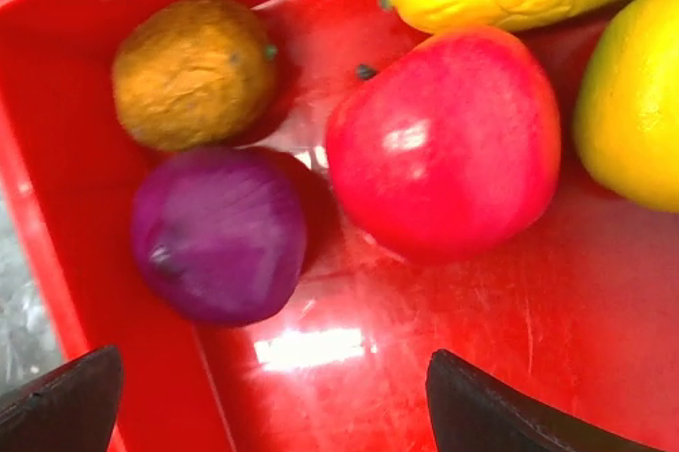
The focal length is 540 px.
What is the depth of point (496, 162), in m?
0.16
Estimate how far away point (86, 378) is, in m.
0.13
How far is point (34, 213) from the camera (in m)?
0.20
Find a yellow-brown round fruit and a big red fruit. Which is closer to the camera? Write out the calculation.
Yellow-brown round fruit: at (194, 68), depth ≈ 20.0 cm
Big red fruit: at (443, 148), depth ≈ 15.5 cm
Comparison: 15.5 < 20.0
Closer to the camera: big red fruit
